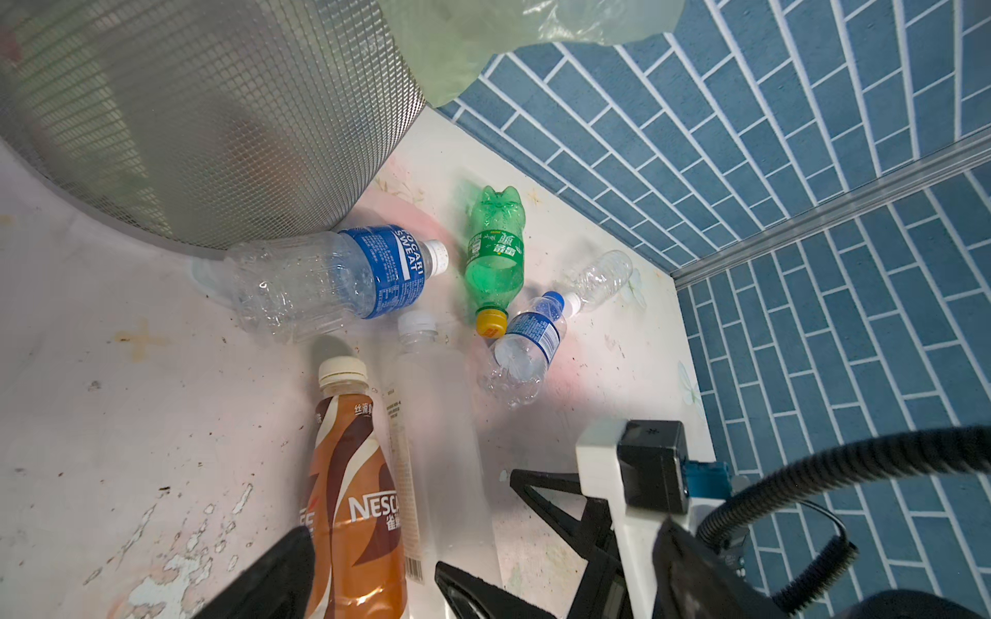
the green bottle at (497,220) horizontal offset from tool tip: 2.0 cm to the right
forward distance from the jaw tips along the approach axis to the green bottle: 31.9 cm
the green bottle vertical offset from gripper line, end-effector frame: 2.7 cm up
